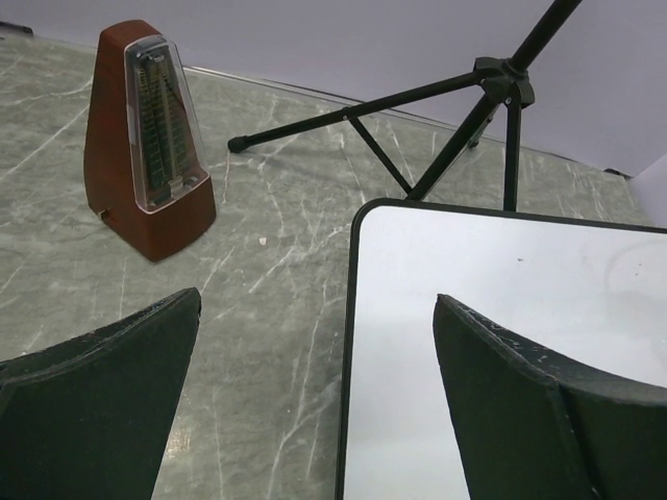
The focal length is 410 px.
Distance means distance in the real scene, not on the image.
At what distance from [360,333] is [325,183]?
298mm

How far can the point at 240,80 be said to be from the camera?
0.61 meters

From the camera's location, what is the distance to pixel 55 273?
37.6cm

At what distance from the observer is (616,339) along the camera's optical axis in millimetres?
384

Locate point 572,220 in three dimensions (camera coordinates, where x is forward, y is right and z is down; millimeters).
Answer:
(364, 216, -29)

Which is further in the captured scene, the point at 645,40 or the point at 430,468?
the point at 645,40

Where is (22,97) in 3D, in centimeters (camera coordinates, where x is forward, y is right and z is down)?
(46.5, -35.7, -17.9)

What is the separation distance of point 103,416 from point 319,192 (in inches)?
18.47

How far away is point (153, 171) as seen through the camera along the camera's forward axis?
1.143ft

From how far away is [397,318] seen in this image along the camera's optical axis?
1.009 feet

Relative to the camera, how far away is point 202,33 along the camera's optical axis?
0.56m

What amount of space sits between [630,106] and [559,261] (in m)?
0.57

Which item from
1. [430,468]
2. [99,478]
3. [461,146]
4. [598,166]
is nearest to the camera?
[99,478]

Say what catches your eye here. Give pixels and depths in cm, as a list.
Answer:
- brown metronome (146, 156): 33.4 cm

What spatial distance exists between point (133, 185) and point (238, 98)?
29.2 cm

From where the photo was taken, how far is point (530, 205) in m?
0.69

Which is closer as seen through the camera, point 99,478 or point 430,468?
point 99,478

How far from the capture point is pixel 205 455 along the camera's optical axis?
33.9 cm
